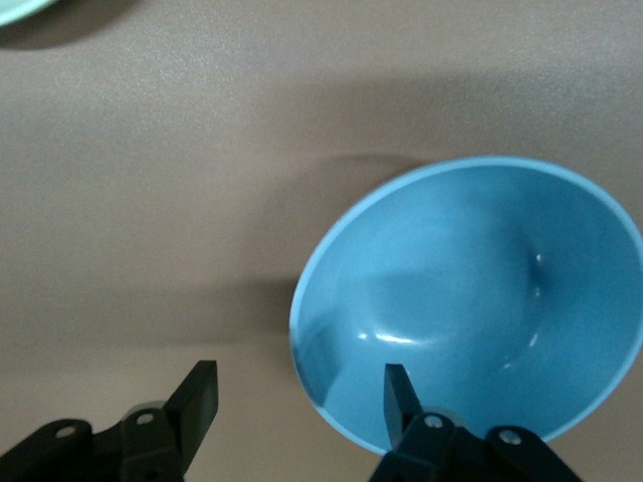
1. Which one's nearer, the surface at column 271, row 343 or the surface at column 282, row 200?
The surface at column 282, row 200 is nearer.
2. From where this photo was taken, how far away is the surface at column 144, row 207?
Somewhere near 7.3 inches.
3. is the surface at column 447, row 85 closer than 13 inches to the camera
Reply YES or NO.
YES.
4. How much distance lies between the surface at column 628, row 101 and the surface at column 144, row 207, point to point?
Roughly 8.8 inches in a straight line.
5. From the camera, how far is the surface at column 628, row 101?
I'd say 6.7 inches.
